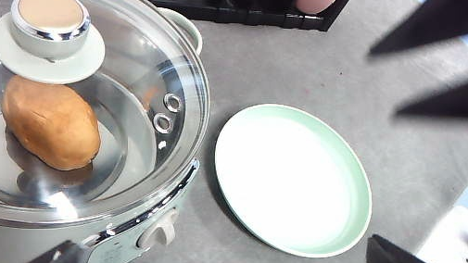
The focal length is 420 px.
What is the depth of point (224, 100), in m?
0.556
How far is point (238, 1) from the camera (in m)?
0.657
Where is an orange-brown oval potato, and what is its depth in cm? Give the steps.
Pixel: (51, 122)
Endpoints: (6, 87), (96, 154)
Span in the image = sqrt((96 - 6)**2 + (154 - 87)**2) = 112 px
Real span ~ 8.8 cm
Depth = focal length * real span / span in the image = 420 * 8.8 / 112 = 33.0 cm
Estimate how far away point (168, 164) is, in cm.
31.1
